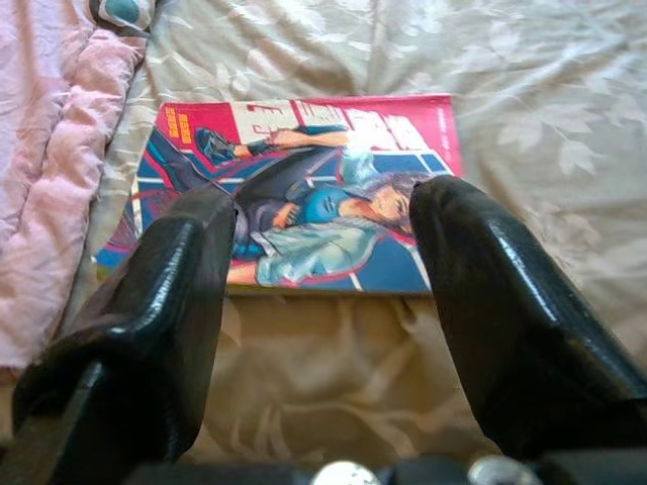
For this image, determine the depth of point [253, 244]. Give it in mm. Close to 230 mm.
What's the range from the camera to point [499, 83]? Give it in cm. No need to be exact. 31 cm from the camera.
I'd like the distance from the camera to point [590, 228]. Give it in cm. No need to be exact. About 24 cm from the camera.
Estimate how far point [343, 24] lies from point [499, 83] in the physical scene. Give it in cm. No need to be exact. Close to 15 cm.
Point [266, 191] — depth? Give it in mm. Roughly 250 mm from the viewpoint.
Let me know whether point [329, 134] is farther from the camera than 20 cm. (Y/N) Y
